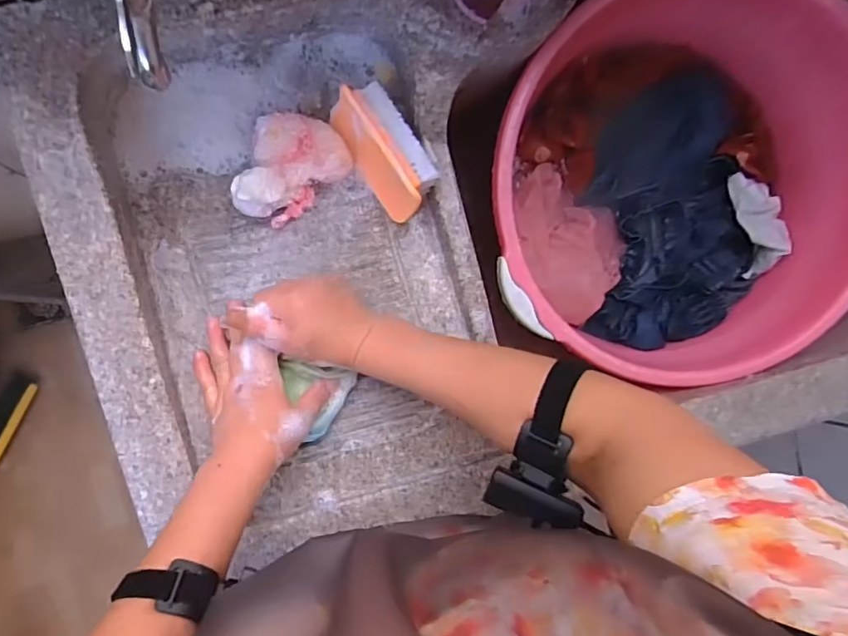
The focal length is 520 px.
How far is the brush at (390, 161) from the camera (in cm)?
53.0
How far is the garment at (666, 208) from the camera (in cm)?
64.4
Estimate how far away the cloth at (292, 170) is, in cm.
52.8
